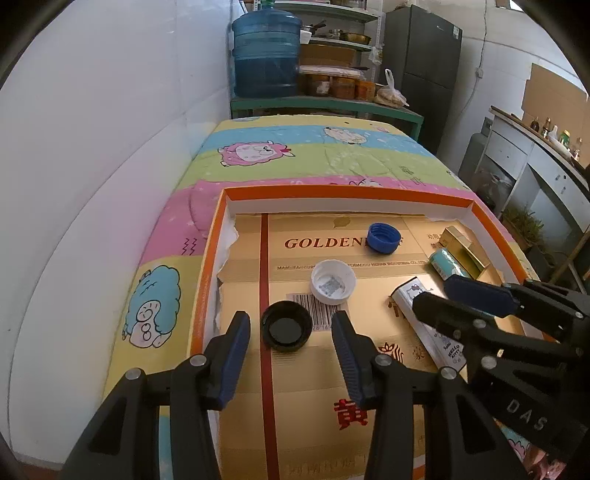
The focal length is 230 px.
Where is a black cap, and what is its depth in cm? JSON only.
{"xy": [285, 324], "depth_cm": 13.3}
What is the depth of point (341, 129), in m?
0.446
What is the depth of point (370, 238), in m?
0.185
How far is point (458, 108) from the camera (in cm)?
132.7
